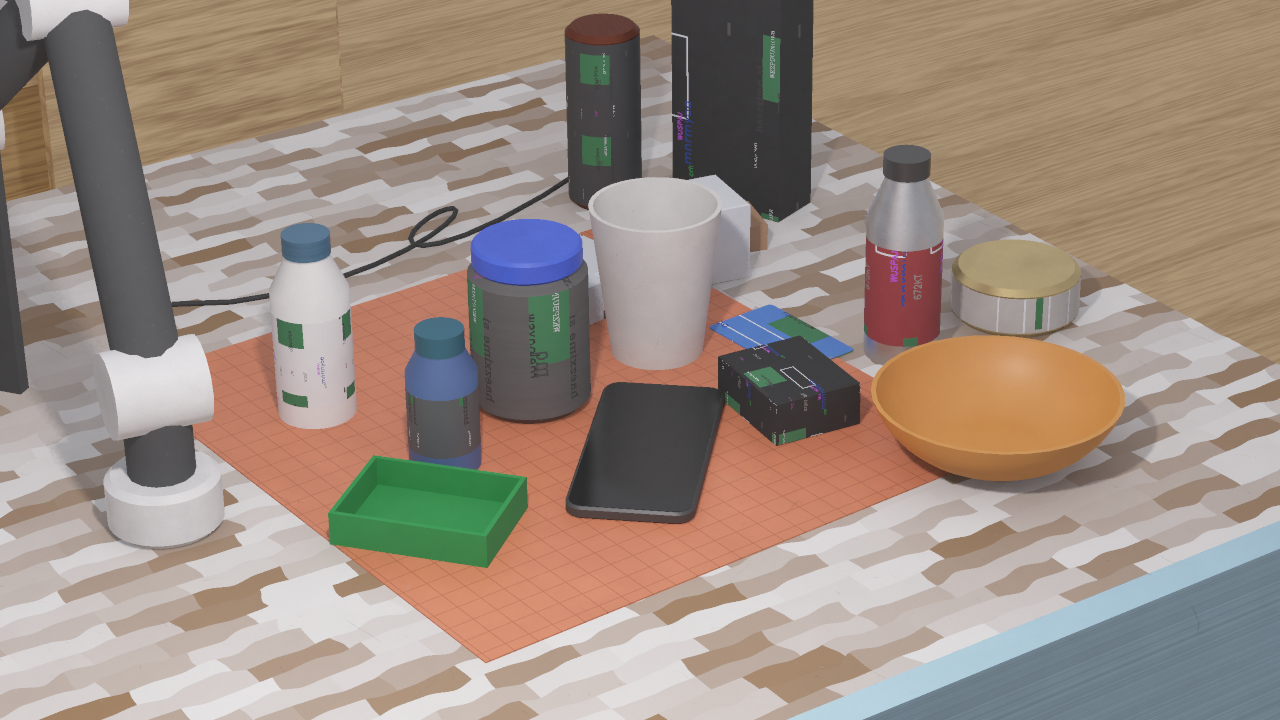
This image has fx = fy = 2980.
3D distance between the jar seen at 529,320 and the can seen at 602,103 ... 1.1 ft.
the cup width across ... 0.2 ft.
sensor-to-jar distance ... 5.9 ft.
the jar major axis length ... 0.4 ft.
length estimate for the cup ... 0.4 ft.
